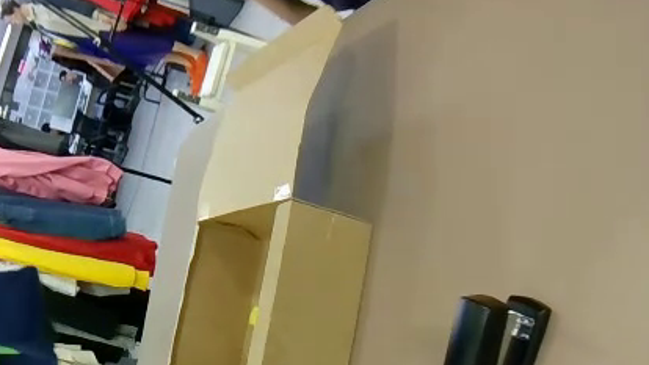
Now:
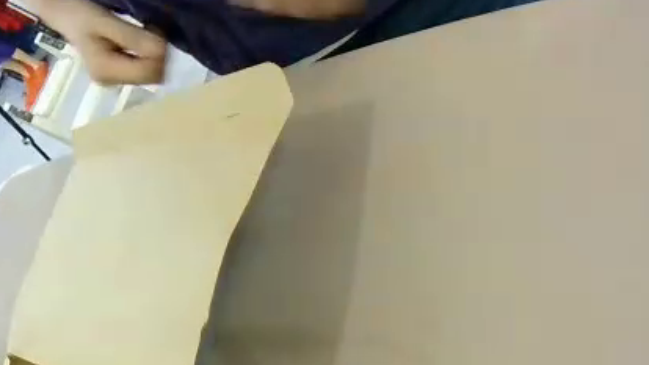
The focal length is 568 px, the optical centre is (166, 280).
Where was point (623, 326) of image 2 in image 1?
[519, 96]
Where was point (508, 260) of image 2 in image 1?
[464, 82]
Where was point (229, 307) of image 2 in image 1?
[336, 160]
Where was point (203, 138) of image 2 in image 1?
[300, 56]
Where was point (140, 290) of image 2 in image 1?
[273, 144]
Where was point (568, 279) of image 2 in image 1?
[492, 82]
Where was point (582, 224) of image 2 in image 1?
[496, 51]
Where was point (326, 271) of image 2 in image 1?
[382, 120]
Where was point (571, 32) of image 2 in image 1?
out of view
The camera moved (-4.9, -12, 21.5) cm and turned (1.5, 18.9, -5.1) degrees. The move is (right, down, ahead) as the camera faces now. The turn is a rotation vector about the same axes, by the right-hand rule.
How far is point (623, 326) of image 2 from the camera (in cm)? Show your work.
Same point in image 1: (519, 96)
Lens distortion: too large to triangulate
Depth by eye ~ 17.5 cm
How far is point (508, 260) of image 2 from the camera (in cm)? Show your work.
Same point in image 1: (464, 82)
Lens distortion: too large to triangulate
Depth by eye ~ 22.8 cm
